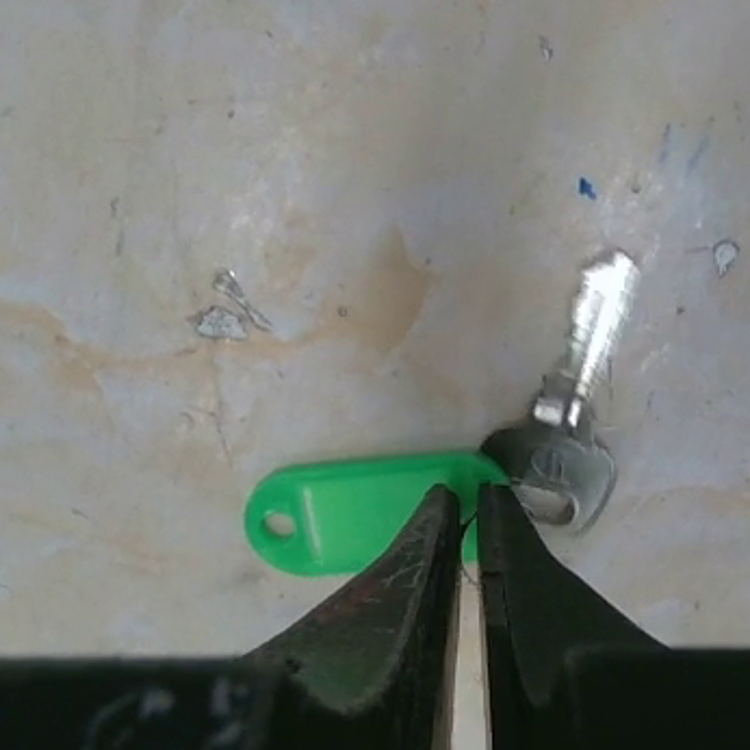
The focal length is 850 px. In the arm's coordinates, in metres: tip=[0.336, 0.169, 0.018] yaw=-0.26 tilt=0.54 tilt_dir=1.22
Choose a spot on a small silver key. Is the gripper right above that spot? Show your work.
Small silver key: pixel (560, 469)
Spot straight below the gripper: (471, 485)
Offset right in the image ≈ 0.017 m
Offset up in the image ≈ 0.003 m
Image right, in the arm's axes = (cos(yaw), sin(yaw)) = (cos(-0.26), sin(-0.26)) = (0.966, -0.257)
Image up, in the arm's axes = (-sin(yaw), cos(yaw)) = (0.257, 0.966)
Move = offset right · image right + offset up · image up = 0.017 · (0.966, -0.257) + 0.003 · (0.257, 0.966) = (0.017, -0.001) m
New position = tip + move = (0.336, 0.169) + (0.017, -0.001) = (0.353, 0.168) m
Length of the move = √(0.017² + (-0.001)²) = 0.017 m
Lined up (within 0.02 m)? 0.017 < 0.02, so yes
